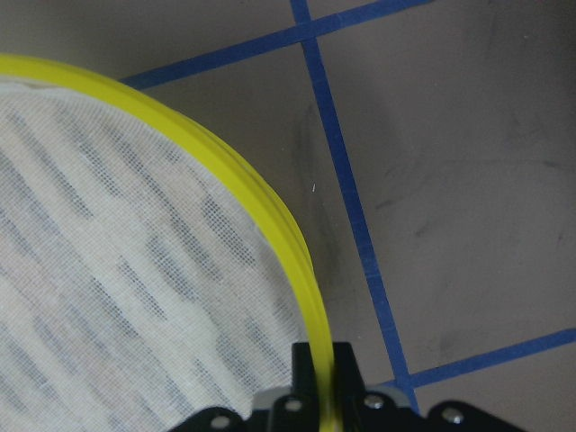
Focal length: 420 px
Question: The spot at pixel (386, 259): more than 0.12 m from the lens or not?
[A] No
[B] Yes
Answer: B

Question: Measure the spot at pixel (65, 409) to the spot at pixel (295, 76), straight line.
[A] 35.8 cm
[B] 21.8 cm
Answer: B

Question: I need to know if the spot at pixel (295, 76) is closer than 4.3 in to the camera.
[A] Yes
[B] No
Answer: B

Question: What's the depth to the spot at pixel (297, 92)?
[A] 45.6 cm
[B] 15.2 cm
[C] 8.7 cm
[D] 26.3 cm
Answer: D

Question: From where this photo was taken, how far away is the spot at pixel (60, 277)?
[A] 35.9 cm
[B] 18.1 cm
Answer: B

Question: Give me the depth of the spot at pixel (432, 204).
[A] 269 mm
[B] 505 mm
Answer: A

